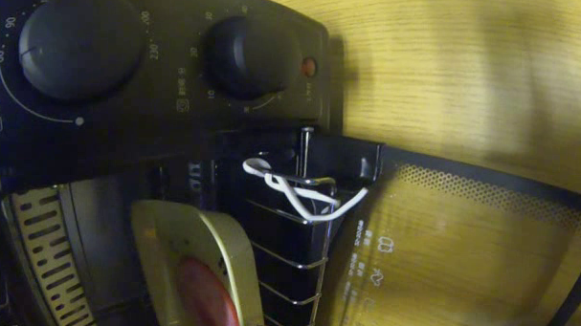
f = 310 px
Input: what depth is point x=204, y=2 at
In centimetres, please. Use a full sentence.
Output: In this image, the depth of point x=204, y=2 is roughly 9.7 centimeters.
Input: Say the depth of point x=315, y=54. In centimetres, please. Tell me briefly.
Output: The z-distance from the camera to point x=315, y=54 is 14.8 centimeters.
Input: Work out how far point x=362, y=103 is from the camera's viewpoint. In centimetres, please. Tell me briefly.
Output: The image puts point x=362, y=103 at a depth of 17.2 centimeters.
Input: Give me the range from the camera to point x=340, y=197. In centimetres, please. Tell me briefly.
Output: The range from the camera to point x=340, y=197 is 12.8 centimeters.
